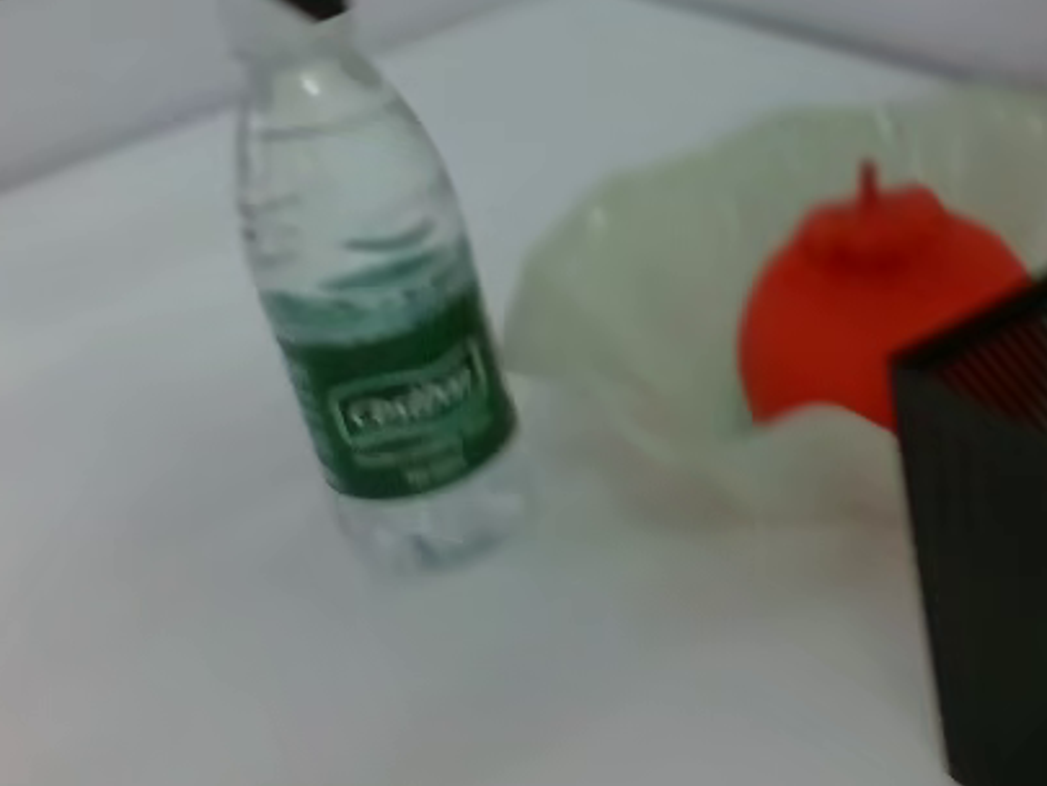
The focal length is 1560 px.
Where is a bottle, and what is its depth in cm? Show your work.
Pixel: (373, 314)
Edges: (260, 297), (466, 228)
Span in the image = sqrt((466 - 260)**2 + (297 - 228)**2) = 217 px
Physical span ~ 5.9 cm
Distance from the camera = focal length * physical span / span in the image = 1560 * 5.9 / 217 = 42.4 cm
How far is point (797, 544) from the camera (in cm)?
43.3
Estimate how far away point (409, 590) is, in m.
0.453
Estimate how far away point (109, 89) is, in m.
0.877
